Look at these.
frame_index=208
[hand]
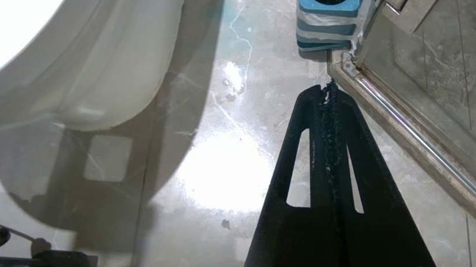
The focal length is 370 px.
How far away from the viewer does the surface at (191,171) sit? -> 67.4 centimetres
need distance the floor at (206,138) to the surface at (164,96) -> 12.0 centimetres
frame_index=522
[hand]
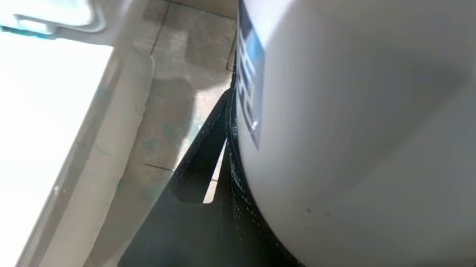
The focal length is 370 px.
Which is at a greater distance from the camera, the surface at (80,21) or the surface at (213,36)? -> the surface at (213,36)
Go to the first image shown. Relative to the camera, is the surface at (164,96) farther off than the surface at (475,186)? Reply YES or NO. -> YES
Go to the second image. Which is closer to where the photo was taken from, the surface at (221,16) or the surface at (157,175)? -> the surface at (157,175)
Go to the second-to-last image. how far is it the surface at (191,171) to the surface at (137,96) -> 16.1 centimetres
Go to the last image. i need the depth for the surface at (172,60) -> 83.9 centimetres
